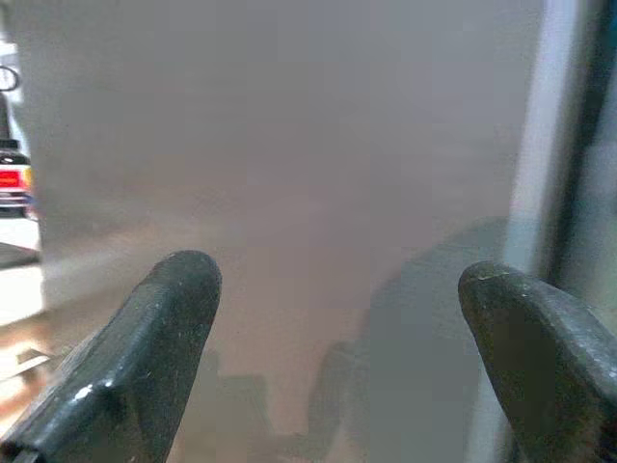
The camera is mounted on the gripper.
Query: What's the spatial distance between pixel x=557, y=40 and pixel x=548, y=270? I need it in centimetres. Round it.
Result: Taking depth into account, pixel x=557, y=40 and pixel x=548, y=270 are 10 centimeters apart.
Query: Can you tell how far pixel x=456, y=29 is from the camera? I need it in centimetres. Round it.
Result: From the viewpoint of this photo, pixel x=456, y=29 is 17 centimeters away.
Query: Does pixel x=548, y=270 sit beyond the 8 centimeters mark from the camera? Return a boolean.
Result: true
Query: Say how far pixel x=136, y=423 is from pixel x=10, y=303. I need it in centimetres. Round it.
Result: Measured in 3D, the distance from pixel x=136, y=423 to pixel x=10, y=303 is 42 centimeters.
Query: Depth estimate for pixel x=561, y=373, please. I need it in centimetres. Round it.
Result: Pixel x=561, y=373 appears at a camera distance of 6 centimeters.
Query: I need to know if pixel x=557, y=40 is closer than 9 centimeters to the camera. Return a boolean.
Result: false
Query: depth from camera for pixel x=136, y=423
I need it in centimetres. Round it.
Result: The estimated depth of pixel x=136, y=423 from the camera is 6 centimeters.
